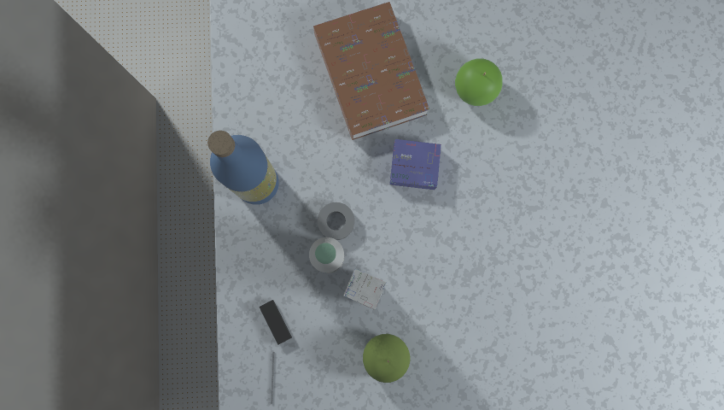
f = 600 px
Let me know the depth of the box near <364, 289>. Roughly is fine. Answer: 819 mm.
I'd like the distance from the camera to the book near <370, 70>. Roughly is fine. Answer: 1015 mm.
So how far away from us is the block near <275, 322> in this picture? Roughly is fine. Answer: 978 mm.
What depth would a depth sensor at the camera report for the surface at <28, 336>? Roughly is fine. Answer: 1053 mm.
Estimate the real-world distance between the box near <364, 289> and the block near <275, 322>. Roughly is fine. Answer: 230 mm.
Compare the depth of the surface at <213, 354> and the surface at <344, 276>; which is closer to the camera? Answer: The surface at <344, 276>.
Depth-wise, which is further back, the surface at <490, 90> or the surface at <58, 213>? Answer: The surface at <58, 213>.
